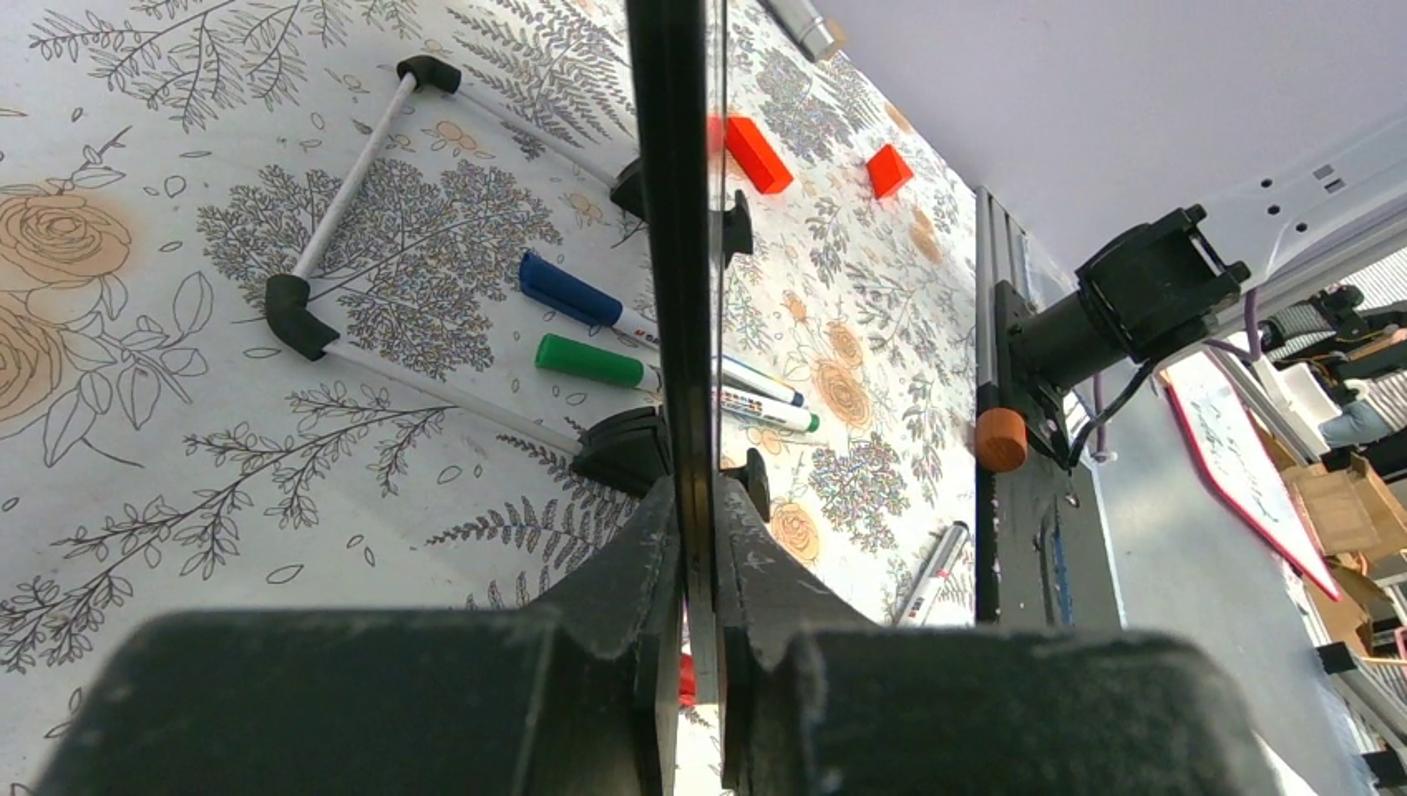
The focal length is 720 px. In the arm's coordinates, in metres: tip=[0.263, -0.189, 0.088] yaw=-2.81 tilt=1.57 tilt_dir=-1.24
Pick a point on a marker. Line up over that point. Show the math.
Marker: pixel (550, 286)
Where the gripper would land: (523, 623)
Gap right in the image ≈ -0.016 m, ignoring height (the point only appears right of the landing spot because of the viewpoint)
Gap up in the image ≈ 0.123 m
Image right, in the arm's axes = (cos(yaw), sin(yaw)) = (cos(-2.81), sin(-2.81)) = (-0.946, -0.326)
Image up, in the arm's axes = (-sin(yaw), cos(yaw)) = (0.326, -0.946)
Move = gap right × image right + gap up × image up = -0.016 × (-0.946, -0.326) + 0.123 × (0.326, -0.946) = (0.055, -0.111) m
Target = tip + move = (0.263, -0.189) + (0.055, -0.111) = (0.318, -0.300) m
Length of the move = √(0.055² + (-0.111)²) = 0.124 m
Lined up already (within 0.02 m)? 0.124 ≥ 0.02, so no
